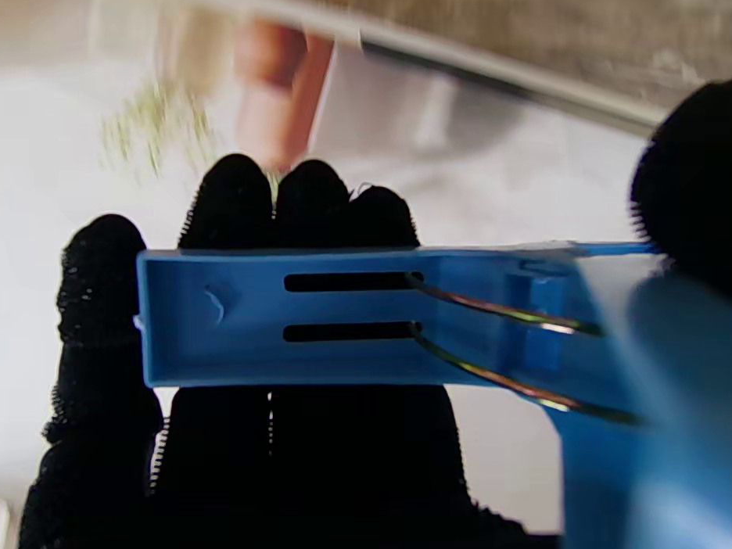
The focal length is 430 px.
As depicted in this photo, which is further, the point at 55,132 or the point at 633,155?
the point at 633,155

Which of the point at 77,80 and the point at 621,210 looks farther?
the point at 621,210

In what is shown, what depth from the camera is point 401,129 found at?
49.1cm

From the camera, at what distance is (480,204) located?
512mm

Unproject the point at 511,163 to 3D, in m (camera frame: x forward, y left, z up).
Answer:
(0.508, -0.163, 0.127)

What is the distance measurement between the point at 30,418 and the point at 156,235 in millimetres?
267

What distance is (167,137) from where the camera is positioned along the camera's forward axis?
45.0cm

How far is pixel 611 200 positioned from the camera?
523 millimetres

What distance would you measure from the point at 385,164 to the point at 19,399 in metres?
0.51

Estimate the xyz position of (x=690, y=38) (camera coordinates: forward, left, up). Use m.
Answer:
(0.310, -0.216, 0.159)

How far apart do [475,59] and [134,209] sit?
15.44 inches

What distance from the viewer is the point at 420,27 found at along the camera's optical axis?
1.277ft

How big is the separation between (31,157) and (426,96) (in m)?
0.44

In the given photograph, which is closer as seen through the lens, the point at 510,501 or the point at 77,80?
the point at 77,80

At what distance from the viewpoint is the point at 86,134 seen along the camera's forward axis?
428 mm

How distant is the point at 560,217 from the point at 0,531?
0.77m

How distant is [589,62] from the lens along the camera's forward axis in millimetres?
379

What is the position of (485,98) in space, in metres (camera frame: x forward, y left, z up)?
(0.494, -0.131, 0.197)

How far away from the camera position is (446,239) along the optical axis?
517 millimetres

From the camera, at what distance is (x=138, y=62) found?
1.397 feet

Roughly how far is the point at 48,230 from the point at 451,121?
1.536 ft
